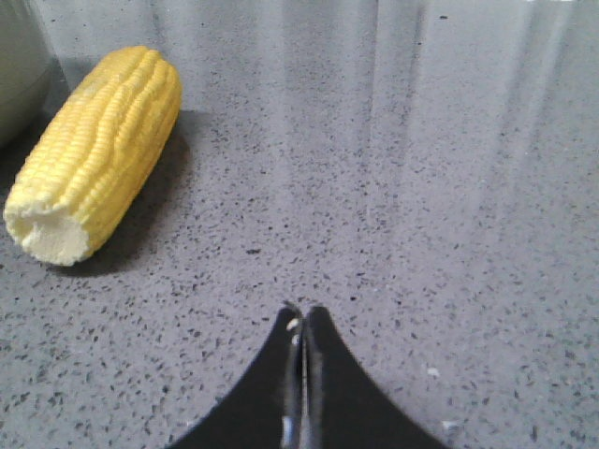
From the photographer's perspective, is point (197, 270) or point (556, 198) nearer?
point (197, 270)

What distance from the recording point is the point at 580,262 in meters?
0.196

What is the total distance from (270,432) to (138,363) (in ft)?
0.353

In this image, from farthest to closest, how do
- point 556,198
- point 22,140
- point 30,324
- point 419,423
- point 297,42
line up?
point 297,42
point 22,140
point 556,198
point 30,324
point 419,423

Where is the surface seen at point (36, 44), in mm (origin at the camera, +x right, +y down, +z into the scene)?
(-154, -98, 267)

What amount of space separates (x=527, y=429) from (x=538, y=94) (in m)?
0.273

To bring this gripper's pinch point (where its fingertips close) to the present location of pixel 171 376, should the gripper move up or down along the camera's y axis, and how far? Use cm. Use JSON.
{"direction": "down", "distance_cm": 2.2}

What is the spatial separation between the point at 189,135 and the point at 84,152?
0.355 ft

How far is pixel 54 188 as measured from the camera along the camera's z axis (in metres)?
0.173

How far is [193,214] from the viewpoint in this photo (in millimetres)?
224

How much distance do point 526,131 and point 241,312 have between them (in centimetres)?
22.2

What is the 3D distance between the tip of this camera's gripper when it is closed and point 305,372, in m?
0.023

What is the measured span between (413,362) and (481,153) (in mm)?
158

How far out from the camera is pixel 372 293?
0.598 ft

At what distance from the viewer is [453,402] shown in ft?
0.476

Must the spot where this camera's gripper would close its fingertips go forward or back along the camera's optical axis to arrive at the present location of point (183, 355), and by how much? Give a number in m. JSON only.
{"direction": "forward", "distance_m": 0.042}

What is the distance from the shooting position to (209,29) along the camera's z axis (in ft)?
1.586

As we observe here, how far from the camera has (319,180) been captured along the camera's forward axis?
249 millimetres

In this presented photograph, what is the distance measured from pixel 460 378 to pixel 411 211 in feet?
0.301

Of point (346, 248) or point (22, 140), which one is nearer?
point (346, 248)

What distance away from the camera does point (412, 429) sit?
0.212 ft

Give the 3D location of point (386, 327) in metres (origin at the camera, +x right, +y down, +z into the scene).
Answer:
(0.030, 0.042, 0.169)

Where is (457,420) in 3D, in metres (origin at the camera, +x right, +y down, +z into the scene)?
(0.047, 0.063, 0.141)

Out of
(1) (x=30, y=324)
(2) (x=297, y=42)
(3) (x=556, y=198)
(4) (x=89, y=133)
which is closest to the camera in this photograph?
(1) (x=30, y=324)

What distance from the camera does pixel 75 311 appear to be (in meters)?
0.176

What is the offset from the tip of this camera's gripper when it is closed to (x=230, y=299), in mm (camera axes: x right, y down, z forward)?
(-29, 2, 63)

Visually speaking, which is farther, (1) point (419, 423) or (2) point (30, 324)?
(2) point (30, 324)
